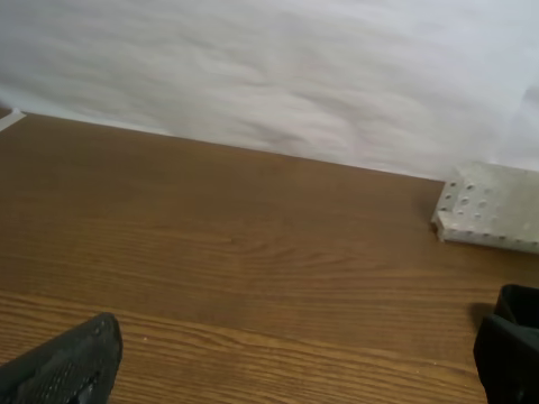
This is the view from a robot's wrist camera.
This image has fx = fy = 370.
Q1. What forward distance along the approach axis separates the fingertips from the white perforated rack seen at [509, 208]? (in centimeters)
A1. 34.2 cm along the approach axis.

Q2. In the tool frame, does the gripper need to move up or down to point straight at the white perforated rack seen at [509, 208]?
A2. In gripper coordinates, pointing straight at the white perforated rack seen at [509, 208] requires the gripper to move down.

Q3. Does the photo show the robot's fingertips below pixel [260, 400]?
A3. No.

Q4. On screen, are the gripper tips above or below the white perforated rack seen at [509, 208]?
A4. The gripper tips appear below the white perforated rack seen at [509, 208] in the picture.

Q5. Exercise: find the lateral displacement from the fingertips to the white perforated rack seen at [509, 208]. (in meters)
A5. For the white perforated rack seen at [509, 208]: 0.242 m right.

